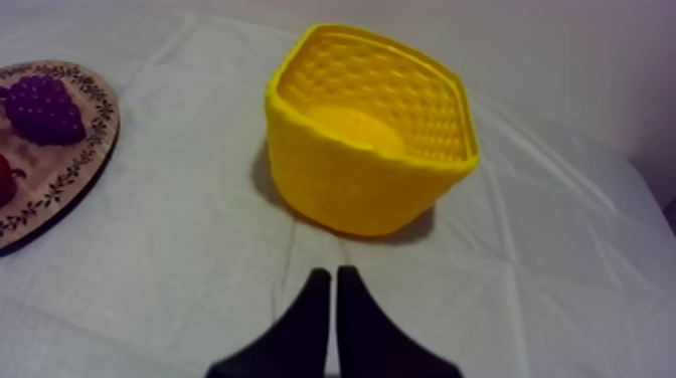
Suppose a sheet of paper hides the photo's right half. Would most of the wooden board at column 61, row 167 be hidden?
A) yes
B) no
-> B
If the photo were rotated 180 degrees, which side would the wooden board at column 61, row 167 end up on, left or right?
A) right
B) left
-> A
